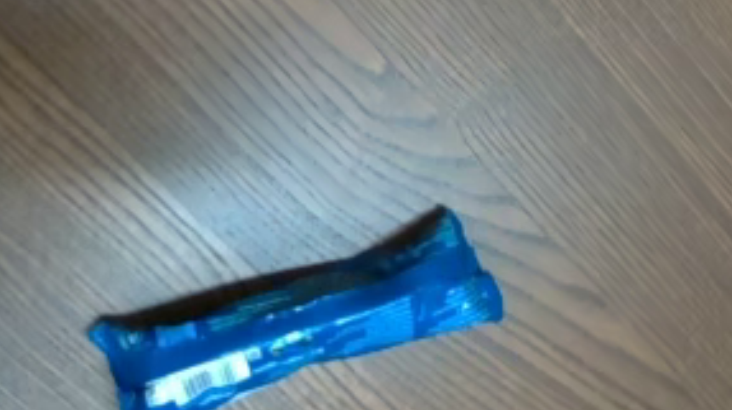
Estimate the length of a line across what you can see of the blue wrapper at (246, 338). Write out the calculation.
True size ~ 18.1 cm
Edge pixels: (118, 385), (476, 256)
Size in the image = sqrt((476 - 118)**2 + (385 - 256)**2) = 381 px
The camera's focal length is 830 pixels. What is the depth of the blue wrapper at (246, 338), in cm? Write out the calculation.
Depth = focal length * true size / size in the image = 830 * 18.1 / 381 = 39.4 cm
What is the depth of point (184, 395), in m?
0.37
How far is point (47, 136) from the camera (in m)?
0.38
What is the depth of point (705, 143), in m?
0.48
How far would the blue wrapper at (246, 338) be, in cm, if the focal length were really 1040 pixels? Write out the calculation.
Depth = focal length * true size / size in the image = 1040 * 18.1 / 381 = 49.4 cm
